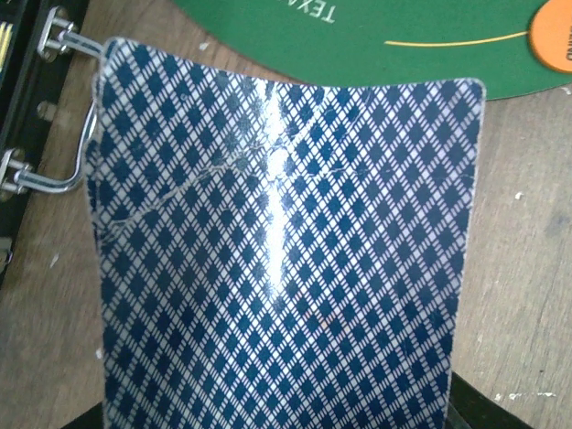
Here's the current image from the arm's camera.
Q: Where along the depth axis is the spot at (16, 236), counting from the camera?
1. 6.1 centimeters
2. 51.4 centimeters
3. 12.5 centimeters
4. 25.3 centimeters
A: 4
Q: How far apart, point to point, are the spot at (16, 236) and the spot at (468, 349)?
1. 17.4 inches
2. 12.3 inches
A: 2
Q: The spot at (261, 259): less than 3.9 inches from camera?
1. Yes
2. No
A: 1
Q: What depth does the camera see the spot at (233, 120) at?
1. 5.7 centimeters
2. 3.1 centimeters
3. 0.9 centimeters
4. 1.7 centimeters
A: 1
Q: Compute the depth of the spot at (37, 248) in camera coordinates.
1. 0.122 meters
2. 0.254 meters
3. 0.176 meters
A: 2
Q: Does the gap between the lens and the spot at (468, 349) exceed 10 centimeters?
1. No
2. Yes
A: 2
